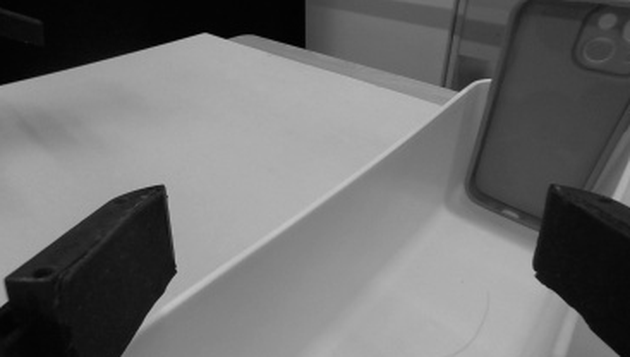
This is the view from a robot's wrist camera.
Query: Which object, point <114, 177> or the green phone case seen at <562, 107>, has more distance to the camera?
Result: Point <114, 177>
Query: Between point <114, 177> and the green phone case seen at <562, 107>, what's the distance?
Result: 35.2 cm
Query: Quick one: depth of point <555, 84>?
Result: 21.7 cm
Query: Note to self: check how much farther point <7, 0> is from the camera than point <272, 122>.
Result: 46.7 cm
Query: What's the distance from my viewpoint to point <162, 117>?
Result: 43.0 cm
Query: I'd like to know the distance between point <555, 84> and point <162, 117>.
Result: 38.4 cm
